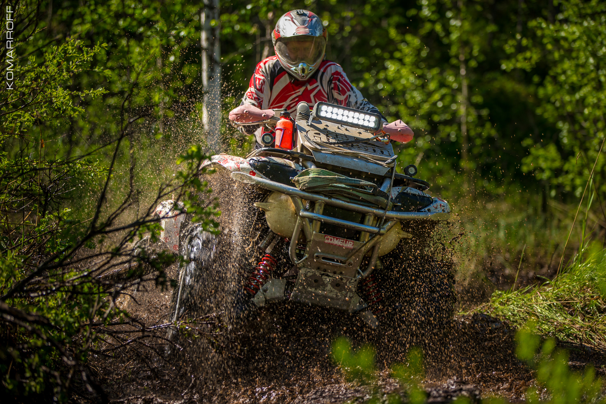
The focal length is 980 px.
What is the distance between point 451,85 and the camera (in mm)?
26125

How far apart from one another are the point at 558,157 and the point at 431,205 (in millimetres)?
15025

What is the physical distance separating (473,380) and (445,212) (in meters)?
1.13

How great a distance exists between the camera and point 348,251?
20.7 ft

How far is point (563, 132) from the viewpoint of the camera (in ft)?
65.4

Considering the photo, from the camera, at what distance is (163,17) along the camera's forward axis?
16781 mm

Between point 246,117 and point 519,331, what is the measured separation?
9.50 feet

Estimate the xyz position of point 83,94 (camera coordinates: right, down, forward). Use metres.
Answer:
(-1.72, -0.85, 7.74)

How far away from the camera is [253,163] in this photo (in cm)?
637

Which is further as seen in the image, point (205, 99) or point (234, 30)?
point (234, 30)

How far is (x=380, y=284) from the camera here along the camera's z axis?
767cm

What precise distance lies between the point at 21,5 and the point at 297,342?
128 inches

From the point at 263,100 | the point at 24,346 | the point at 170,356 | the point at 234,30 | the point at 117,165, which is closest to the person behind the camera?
the point at 24,346

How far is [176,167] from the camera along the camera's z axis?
430 inches

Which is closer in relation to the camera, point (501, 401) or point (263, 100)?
point (501, 401)

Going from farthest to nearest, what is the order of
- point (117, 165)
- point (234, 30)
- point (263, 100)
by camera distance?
point (234, 30)
point (117, 165)
point (263, 100)

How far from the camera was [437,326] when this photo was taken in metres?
7.34

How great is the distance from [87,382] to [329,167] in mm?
3007

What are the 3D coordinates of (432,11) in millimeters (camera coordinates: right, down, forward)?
(3369, -4957, 25656)

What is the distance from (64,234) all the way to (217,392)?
4.98 feet

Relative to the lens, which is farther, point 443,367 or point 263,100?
point 263,100

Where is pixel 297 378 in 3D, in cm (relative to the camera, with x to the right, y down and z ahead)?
(-3, 112, 625)

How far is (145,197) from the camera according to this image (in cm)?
1209
